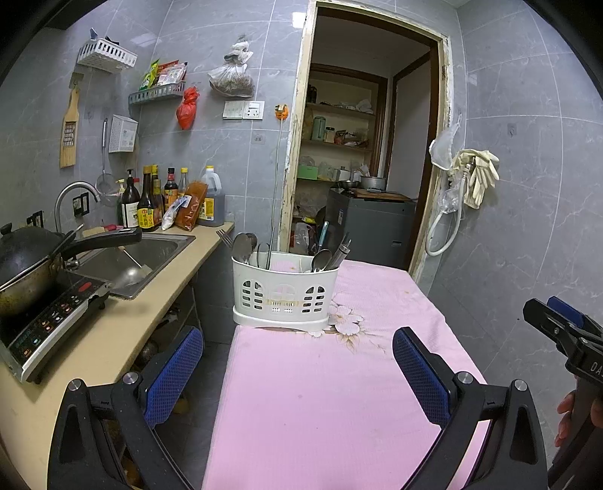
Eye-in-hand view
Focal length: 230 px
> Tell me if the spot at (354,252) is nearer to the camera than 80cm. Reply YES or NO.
NO
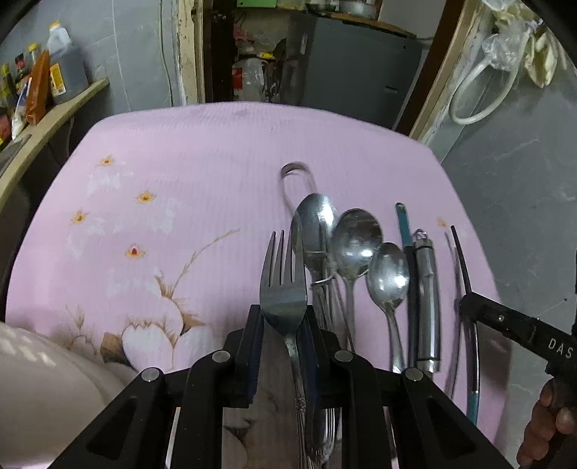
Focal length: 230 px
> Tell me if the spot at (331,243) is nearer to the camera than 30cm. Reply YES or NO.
YES
